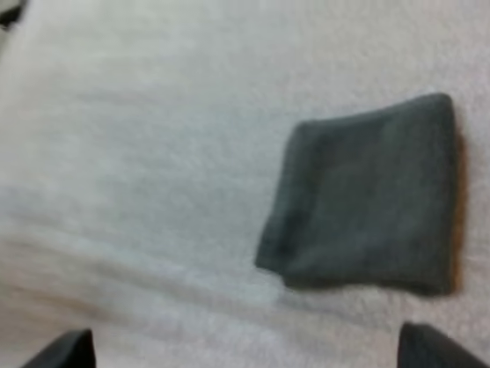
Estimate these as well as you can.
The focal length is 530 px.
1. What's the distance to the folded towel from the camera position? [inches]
Maybe 17.5 inches.
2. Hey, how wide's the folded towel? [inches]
The folded towel: about 5.9 inches.
